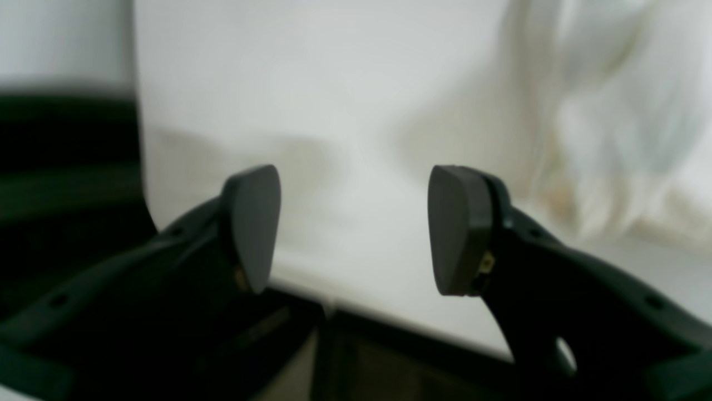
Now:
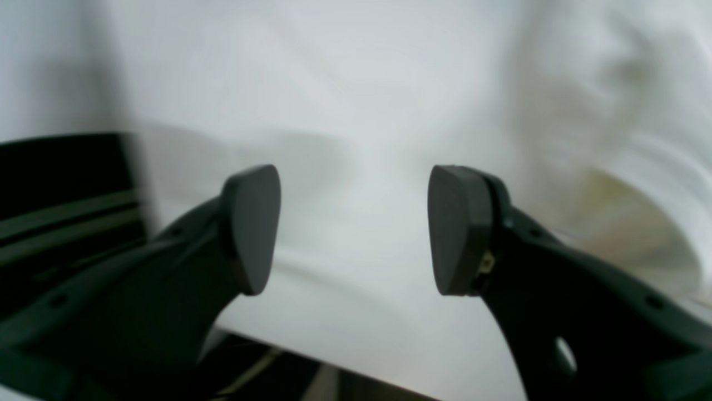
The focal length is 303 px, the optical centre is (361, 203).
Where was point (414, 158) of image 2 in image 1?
[378, 52]
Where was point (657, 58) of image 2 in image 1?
out of view
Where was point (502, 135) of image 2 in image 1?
[464, 19]
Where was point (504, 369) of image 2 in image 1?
hidden
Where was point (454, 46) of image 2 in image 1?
out of view
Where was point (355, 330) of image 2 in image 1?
[314, 249]
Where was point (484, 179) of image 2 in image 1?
on the gripper
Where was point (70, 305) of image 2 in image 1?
on the gripper
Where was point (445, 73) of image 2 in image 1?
out of view
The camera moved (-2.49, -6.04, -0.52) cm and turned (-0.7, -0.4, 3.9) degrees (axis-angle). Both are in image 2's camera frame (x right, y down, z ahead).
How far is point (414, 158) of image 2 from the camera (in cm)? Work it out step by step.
Match in image 1: (378, 52)
Lens distortion: small
With the camera's turn undone = (378, 52) rotated by (0.7, 0.4, -3.9) degrees = (370, 46)
Shift in y = 46 - 158 = -112 px
Pixels from centre = 46 - 203 = -157 px
Depth = (focal length × move down - pixels from centre × move ahead) / shift = (303 × (-6.04) - (-157) × (-0.52)) / (-112) = (-1830.12 - 81.64) / (-112) = -1911.76 / (-112) = 17.1 cm
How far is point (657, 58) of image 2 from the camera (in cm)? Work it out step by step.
Match in image 1: out of view, so can't triangulate
Depth by eye ≈ 11.9 cm
